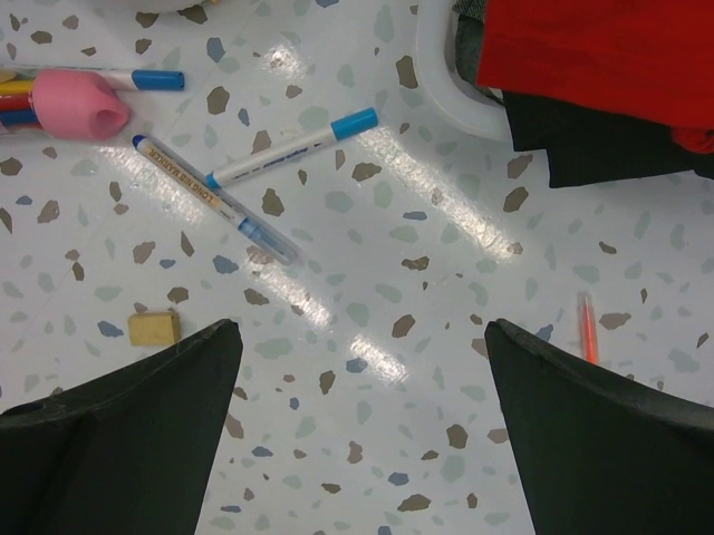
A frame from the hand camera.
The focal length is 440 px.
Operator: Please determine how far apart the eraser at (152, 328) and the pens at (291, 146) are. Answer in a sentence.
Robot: Measured in 3D, the distance from the eraser to the pens is 16 centimetres.
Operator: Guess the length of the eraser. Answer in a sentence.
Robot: At its longest, the eraser measures roughly 4 centimetres.
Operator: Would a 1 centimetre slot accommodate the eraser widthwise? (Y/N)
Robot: N
